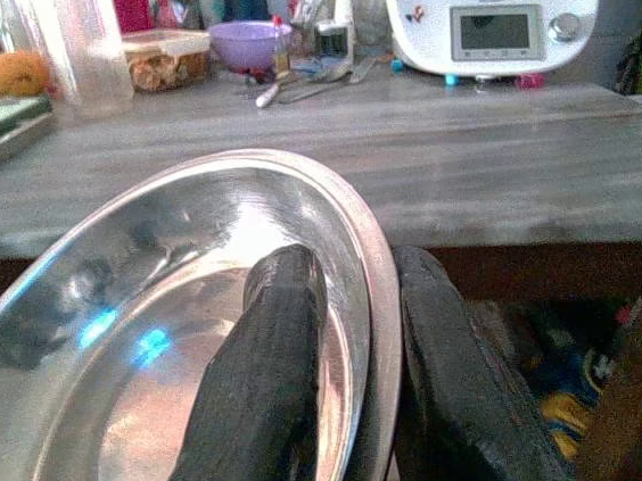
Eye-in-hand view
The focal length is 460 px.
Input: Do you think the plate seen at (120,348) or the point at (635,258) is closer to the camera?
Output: The plate seen at (120,348)
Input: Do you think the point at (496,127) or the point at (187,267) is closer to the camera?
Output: The point at (187,267)
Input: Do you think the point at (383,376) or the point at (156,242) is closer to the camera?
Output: The point at (383,376)
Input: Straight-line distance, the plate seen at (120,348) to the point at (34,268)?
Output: About 41 mm
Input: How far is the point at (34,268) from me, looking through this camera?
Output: About 159 mm
